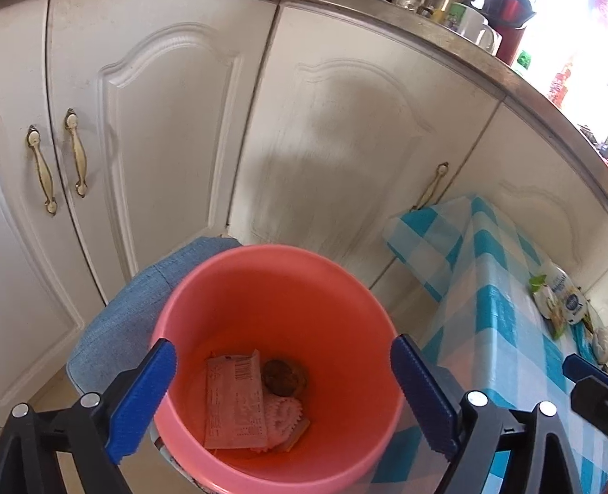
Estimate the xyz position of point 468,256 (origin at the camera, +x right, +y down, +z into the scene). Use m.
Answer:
(0.197, 0.009, 0.299)

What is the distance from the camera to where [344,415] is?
271 mm

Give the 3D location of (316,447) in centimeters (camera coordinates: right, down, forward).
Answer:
(1.8, 22.0, 25.7)

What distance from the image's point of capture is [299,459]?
9.33 inches

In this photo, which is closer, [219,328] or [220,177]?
[219,328]

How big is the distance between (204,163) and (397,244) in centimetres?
41.4

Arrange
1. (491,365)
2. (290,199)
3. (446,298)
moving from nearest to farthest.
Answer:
(491,365), (446,298), (290,199)

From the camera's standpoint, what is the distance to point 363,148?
19.49 inches

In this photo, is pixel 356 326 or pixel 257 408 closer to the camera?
pixel 356 326

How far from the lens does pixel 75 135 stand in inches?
9.33

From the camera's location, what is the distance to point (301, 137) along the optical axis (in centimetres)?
54.1

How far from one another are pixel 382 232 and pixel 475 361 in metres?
0.418

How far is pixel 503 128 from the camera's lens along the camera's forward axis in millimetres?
349

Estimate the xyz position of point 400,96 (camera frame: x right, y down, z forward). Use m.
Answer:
(0.166, -0.253, 0.411)

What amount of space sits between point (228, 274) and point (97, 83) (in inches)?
11.22

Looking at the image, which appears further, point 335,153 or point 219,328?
point 335,153

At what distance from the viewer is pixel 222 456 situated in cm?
28.3

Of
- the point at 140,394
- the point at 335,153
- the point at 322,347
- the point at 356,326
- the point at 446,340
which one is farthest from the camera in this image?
the point at 335,153

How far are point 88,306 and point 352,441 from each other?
51.0 centimetres

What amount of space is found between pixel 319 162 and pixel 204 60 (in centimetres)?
29.6

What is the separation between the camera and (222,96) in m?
0.457

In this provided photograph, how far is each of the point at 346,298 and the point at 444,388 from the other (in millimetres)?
212

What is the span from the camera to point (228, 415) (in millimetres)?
309
